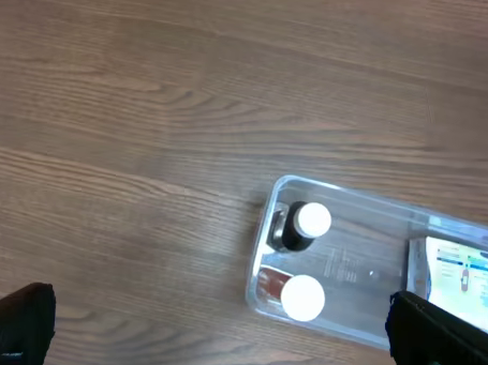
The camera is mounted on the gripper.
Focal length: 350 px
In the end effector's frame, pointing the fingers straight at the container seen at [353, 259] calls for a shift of 6.3 inches right and 7.8 inches down.
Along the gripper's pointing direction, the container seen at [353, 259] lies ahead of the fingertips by 10.3 inches.
